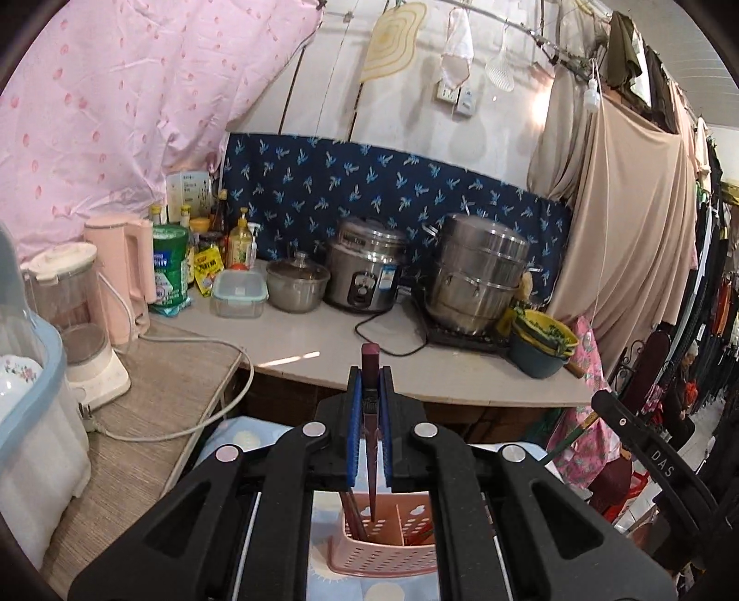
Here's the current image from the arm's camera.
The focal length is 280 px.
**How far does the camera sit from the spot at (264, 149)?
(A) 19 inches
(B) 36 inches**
(B)

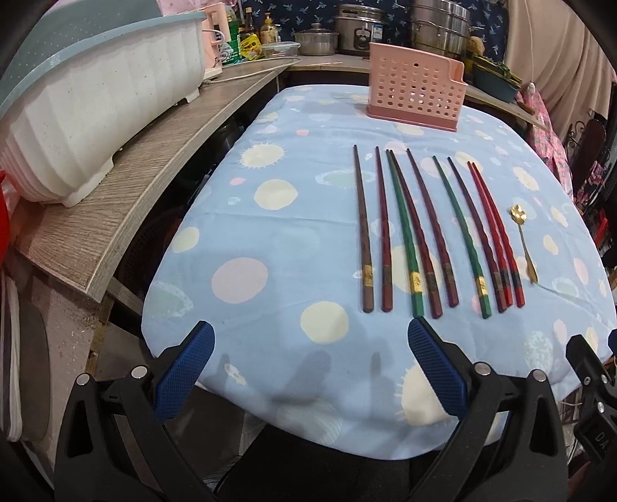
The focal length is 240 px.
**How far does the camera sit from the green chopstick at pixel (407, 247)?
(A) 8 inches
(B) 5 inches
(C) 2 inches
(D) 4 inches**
(A)

